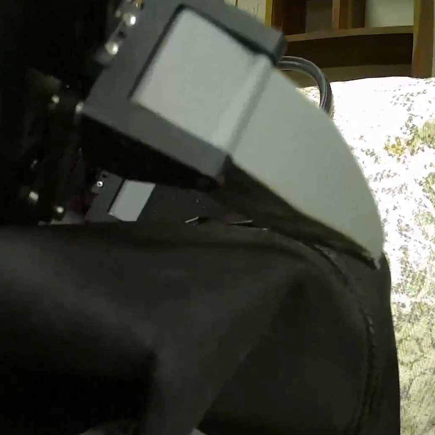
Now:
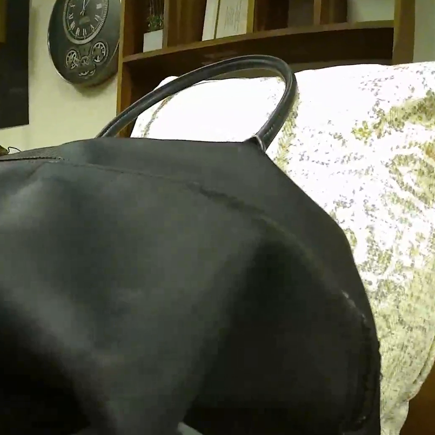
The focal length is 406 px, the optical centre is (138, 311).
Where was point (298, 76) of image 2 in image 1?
[332, 88]
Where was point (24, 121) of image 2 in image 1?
hidden
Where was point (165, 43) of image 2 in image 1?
hidden
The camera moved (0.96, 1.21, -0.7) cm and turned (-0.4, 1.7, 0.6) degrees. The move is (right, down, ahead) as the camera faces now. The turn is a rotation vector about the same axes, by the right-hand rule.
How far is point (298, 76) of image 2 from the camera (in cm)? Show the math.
Match in image 1: (332, 88)
Lens distortion: too large to triangulate
Depth ≈ 34.0 cm
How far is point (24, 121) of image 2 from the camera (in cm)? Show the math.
Match in image 1: hidden, so can't triangulate
Depth ≈ 258.4 cm
